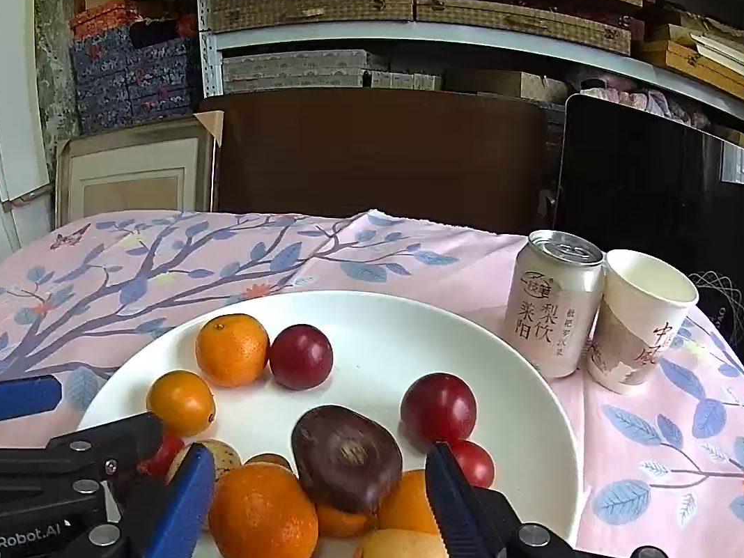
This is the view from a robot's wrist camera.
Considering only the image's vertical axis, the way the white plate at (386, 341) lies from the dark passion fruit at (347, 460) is up.
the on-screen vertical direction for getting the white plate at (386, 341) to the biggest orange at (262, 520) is down
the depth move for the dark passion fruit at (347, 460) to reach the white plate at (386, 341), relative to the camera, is farther
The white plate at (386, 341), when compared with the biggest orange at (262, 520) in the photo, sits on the right.
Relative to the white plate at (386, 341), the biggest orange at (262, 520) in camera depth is closer.
